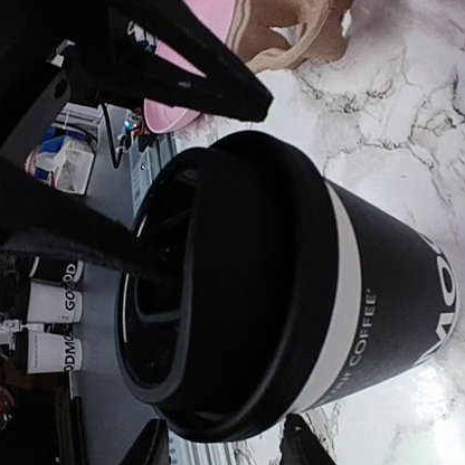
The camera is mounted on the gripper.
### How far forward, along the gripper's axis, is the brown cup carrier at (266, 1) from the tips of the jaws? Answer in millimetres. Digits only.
244

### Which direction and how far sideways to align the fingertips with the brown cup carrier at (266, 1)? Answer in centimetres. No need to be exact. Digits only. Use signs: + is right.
3

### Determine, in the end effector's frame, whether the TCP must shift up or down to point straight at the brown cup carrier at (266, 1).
up

